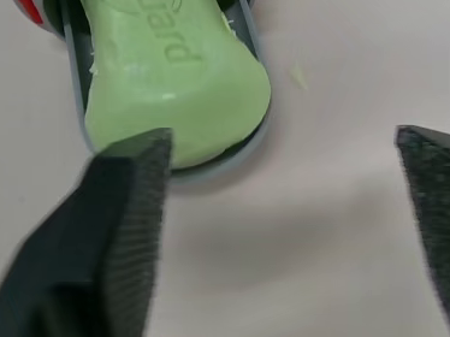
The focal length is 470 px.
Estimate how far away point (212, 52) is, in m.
0.12
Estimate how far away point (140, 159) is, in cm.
8.5
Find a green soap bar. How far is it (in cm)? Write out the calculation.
Position in the image: (173, 69)
Endpoints: (93, 76), (250, 53)
Apparent size = √((250 − 93)² + (76 − 53)²) = 159 px
Real size ≈ 4.3 cm
Distance = focal length × real size / apparent size = 470 × 4.3 / 159 = 12.7 cm
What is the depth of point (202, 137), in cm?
12.4
